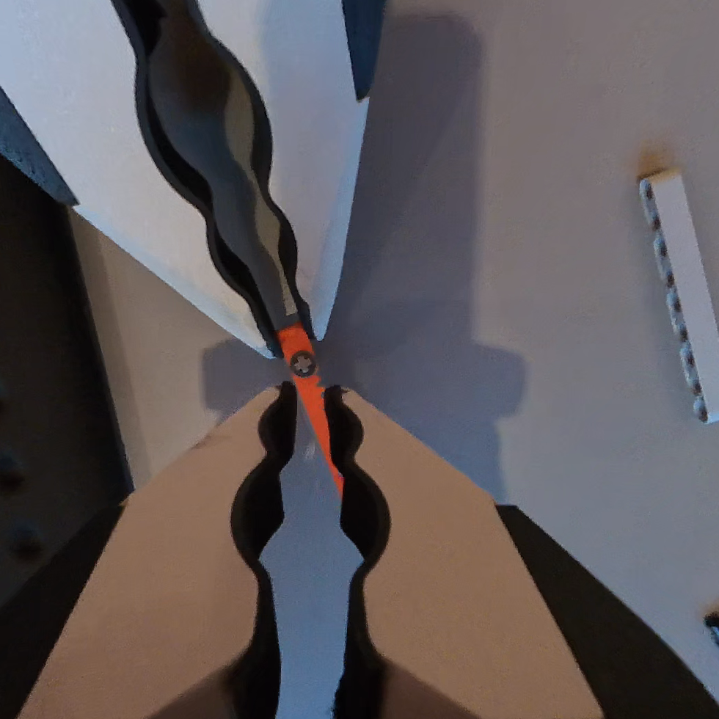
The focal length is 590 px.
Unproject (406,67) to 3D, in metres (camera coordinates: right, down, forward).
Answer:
(0.012, -0.078, 0.179)

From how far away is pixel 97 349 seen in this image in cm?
17.8

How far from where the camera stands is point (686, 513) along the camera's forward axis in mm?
182

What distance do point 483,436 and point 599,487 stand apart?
0.039 metres

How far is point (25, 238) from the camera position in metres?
0.160

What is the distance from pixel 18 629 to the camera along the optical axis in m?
0.068

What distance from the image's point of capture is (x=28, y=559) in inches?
6.27

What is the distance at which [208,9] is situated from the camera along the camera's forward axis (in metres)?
0.110

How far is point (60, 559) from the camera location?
0.261 ft

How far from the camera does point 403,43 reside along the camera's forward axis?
179 mm

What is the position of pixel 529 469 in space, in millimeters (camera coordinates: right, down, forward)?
(52, 36, 182)
